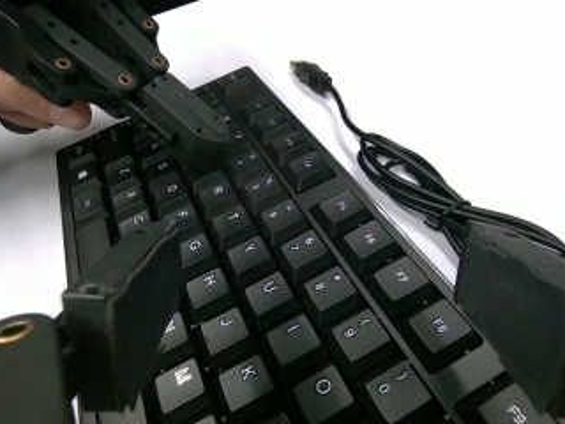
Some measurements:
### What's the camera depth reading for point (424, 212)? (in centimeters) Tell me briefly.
Looks like 16.2 cm.

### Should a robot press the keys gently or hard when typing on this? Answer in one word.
Gently

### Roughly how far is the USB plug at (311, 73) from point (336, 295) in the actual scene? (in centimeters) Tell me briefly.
The distance is about 16.1 cm.

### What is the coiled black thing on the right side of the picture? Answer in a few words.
A bundled USB cable

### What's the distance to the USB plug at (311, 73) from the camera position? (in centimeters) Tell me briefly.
Close to 24.1 cm.

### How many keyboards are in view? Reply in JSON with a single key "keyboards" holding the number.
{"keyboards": 1}

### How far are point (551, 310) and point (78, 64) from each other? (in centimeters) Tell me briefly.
Roughly 17.3 cm.

